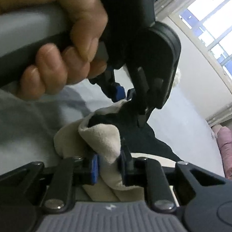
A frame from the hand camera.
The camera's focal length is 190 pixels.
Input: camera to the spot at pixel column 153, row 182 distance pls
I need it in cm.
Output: around 7.4 centimetres
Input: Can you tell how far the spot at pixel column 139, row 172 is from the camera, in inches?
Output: around 3.7 inches
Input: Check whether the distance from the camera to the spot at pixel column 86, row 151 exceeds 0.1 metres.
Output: yes
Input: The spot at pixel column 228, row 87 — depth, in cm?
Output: around 210.3 centimetres
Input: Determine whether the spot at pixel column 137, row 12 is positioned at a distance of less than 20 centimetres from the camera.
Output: yes
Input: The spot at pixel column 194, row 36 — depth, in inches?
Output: around 87.4 inches
